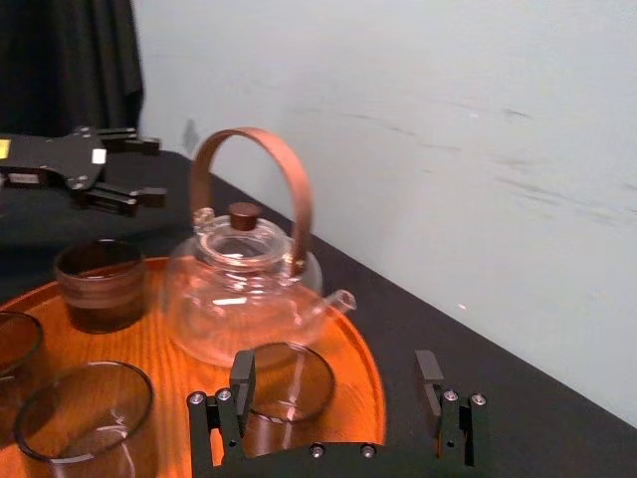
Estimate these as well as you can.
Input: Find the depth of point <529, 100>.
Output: 34.5cm
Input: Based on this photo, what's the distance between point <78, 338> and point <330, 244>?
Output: 33.6cm
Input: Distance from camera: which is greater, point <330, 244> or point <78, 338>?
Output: Point <330, 244>
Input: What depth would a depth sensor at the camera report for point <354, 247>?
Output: 53.8cm
